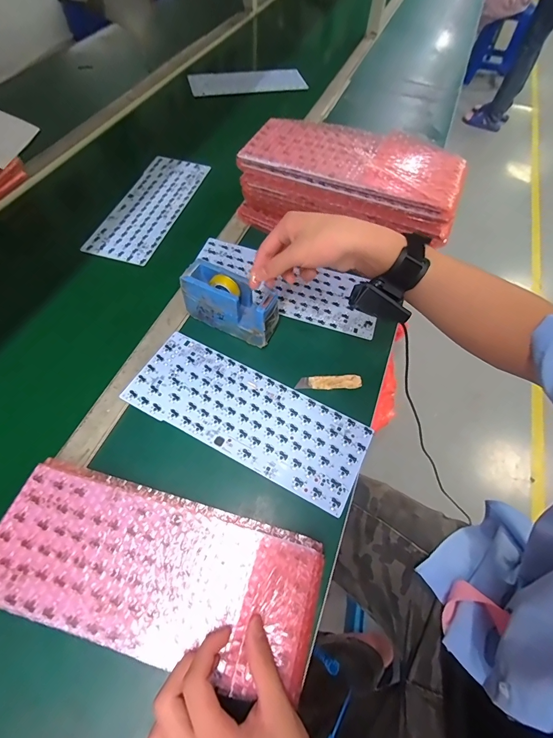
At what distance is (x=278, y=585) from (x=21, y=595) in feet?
0.78

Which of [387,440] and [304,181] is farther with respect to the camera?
[387,440]

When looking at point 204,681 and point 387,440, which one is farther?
point 387,440

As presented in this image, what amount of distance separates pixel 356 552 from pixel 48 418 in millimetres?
548

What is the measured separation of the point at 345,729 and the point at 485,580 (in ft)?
0.89

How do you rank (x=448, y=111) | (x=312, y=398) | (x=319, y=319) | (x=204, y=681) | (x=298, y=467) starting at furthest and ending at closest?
(x=448, y=111) → (x=319, y=319) → (x=312, y=398) → (x=298, y=467) → (x=204, y=681)

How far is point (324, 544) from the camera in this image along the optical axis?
380mm

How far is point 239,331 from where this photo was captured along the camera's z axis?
0.49m

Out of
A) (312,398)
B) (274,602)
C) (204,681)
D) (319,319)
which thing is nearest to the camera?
(204,681)

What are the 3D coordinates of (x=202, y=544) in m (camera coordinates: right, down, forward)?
(-0.074, 0.175, 0.344)

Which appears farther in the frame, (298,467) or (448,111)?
(448,111)

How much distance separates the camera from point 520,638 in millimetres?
288

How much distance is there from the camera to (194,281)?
0.46m

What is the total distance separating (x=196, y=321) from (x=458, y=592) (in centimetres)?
50.4

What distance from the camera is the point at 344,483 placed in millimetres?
411

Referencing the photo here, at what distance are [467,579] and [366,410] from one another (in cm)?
26.1

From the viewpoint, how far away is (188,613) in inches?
12.55

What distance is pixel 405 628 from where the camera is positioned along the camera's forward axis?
0.47 m

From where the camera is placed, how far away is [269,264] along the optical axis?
1.346 feet

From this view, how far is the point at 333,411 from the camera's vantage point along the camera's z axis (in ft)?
1.49

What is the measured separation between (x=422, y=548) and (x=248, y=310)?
16.41 inches

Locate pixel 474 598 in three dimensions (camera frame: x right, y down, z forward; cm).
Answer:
(24.1, 27.8, 41.9)

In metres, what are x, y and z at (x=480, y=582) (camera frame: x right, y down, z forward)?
(0.259, 0.271, 0.439)
